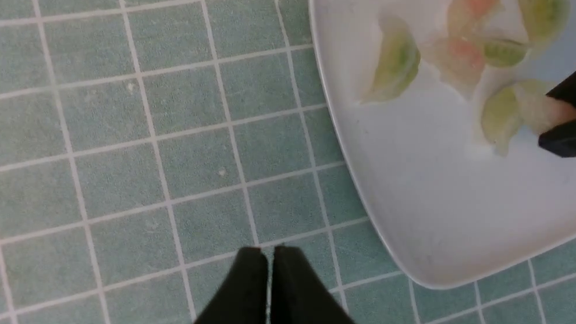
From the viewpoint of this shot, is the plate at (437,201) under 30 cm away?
Nope.
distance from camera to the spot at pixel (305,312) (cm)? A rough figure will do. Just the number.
9
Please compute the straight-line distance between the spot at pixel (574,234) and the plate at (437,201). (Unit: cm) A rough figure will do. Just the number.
10
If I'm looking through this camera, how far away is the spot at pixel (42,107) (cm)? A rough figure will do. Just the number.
29
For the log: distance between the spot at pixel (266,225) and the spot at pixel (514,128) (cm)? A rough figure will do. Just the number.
19
